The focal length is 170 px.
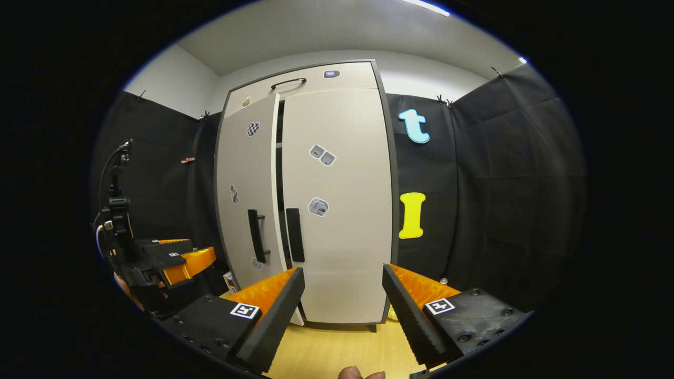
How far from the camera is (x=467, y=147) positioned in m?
0.848

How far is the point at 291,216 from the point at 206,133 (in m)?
1.124

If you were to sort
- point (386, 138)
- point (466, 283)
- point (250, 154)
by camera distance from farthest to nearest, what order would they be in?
point (466, 283), point (386, 138), point (250, 154)

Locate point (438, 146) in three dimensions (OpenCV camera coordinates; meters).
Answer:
(0.695, -0.374, 0.977)

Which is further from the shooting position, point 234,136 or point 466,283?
point 466,283

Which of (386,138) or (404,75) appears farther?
(404,75)

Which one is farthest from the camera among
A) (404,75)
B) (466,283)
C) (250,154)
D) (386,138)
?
(404,75)

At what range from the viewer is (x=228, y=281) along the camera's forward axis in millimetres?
499

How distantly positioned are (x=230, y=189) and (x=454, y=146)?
4.375 feet

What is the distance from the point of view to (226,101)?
413 millimetres

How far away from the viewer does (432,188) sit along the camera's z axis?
980 millimetres

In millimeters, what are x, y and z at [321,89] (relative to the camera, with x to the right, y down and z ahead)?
(-47, -331, 389)

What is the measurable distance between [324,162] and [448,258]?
1217mm

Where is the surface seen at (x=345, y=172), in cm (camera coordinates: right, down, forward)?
(1.7, -5.3, 36.8)

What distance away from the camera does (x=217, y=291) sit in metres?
0.788

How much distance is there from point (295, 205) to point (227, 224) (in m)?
0.223

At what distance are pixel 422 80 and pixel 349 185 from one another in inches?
57.09

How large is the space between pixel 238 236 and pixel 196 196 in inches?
33.02

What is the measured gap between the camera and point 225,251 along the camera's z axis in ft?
1.369

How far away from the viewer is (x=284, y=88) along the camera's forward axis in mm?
400

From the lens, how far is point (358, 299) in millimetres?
382

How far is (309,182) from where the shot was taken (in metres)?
0.370

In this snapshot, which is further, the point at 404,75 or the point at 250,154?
the point at 404,75
